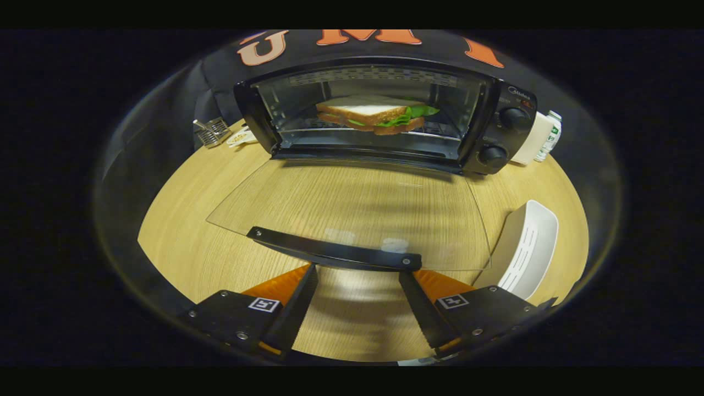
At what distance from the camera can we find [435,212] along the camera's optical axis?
8.17 inches

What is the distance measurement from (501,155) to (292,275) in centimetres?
26.2

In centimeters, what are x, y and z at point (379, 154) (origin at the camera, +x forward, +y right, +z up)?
(24.0, 3.1, 8.0)

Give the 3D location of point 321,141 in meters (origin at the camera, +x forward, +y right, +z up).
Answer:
(0.272, -0.058, 0.120)

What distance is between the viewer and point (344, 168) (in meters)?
0.275

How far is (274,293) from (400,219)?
0.161 meters

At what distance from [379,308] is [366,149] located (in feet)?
0.754

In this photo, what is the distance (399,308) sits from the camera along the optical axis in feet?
0.475

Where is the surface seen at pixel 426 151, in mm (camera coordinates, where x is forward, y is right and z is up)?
(222, 94, 84)

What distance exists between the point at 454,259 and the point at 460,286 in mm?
81

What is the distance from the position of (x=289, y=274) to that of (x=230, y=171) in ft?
1.194

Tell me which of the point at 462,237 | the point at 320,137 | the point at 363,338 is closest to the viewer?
the point at 363,338

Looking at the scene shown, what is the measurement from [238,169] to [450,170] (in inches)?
16.21

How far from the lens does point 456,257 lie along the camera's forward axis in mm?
166

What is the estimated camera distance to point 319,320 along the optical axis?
146 mm

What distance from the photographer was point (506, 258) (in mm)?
138

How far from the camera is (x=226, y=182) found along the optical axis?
0.316 metres

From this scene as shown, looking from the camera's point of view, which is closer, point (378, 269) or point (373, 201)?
point (378, 269)

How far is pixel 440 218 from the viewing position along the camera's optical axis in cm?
20.2

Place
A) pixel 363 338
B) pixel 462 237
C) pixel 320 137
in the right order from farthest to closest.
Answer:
pixel 320 137 → pixel 462 237 → pixel 363 338

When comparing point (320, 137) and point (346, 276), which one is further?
point (320, 137)

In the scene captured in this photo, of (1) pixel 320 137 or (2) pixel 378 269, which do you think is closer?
(2) pixel 378 269

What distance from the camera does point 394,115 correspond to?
190 millimetres
